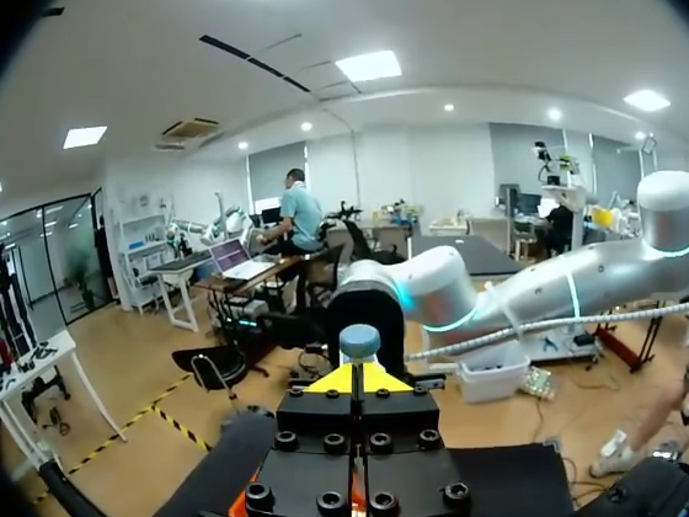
**Camera-to-surface at (135, 223) range? A rough figure will do.**
3.4 m

**Estimate how far the surface at (434, 139) lies from the surface at (183, 392) in the physical scene. A rough figure will do.**
5.0 m

**Compare the depth of the surface at (183, 392) and the surface at (434, 139); which is closer to the camera?**
the surface at (183, 392)

